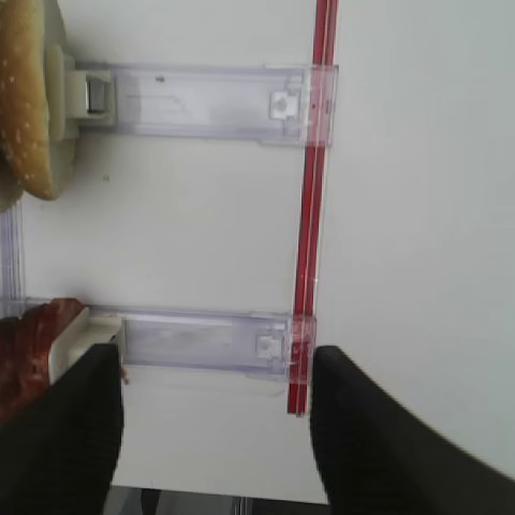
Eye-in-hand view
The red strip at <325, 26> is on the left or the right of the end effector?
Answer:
Right, that's it.
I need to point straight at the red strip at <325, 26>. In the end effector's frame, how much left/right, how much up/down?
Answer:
Go 2.1 in to the right and 3.0 in up.
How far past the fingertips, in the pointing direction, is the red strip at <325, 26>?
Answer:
The red strip at <325, 26>: 7.0 in.
